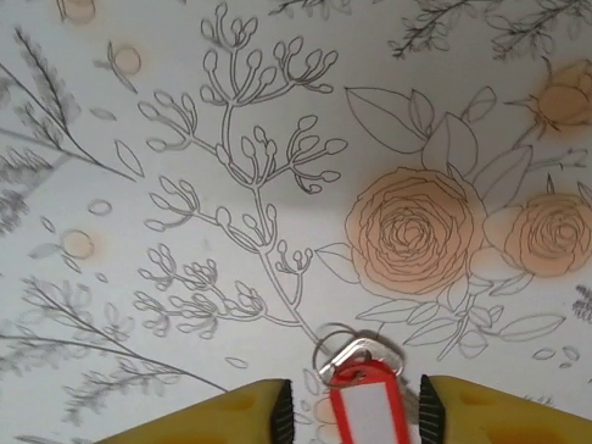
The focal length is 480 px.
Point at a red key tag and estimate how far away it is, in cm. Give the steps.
Position in the image: (367, 401)
Edges: (338, 429), (404, 412)
Span in the image = sqrt((404 - 338)^2 + (429 - 412)^2) = 68 px
Physical span: about 2.2 cm
Distance = focal length * physical span / span in the image = 480 * 2.2 / 68 = 15.5 cm
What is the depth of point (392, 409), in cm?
15.1
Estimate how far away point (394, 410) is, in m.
0.152
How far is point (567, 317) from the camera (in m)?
0.147
